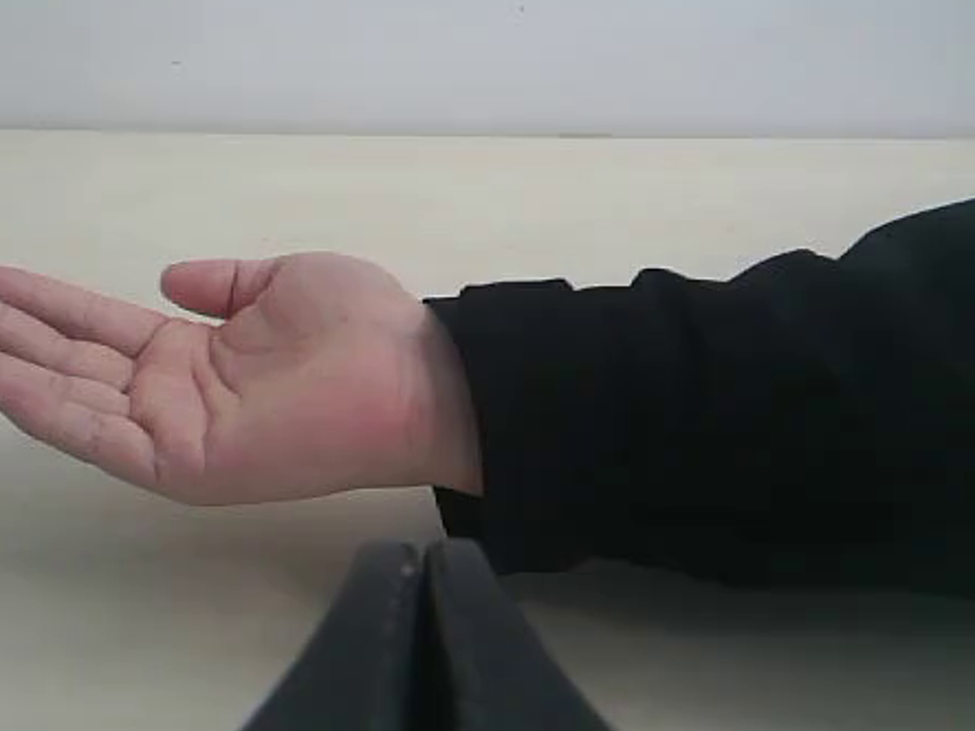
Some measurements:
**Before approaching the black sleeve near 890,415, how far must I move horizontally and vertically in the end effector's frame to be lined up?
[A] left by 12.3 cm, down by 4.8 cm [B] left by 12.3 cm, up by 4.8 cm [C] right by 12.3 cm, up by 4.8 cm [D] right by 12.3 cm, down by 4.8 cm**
D

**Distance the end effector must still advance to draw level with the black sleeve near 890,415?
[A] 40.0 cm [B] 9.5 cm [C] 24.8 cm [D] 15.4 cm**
D

